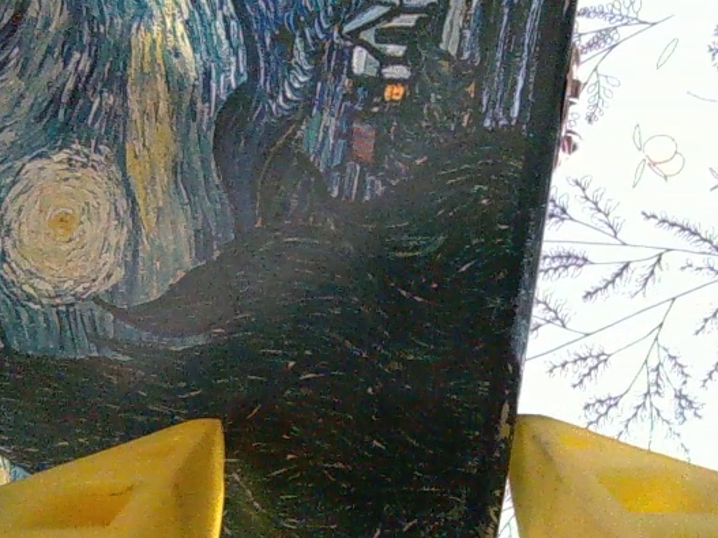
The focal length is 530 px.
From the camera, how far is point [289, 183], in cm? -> 9.4cm
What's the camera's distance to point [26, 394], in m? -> 0.107m
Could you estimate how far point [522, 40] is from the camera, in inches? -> 3.4in
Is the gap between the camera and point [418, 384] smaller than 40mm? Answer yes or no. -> No
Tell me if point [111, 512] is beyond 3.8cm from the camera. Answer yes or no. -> Yes
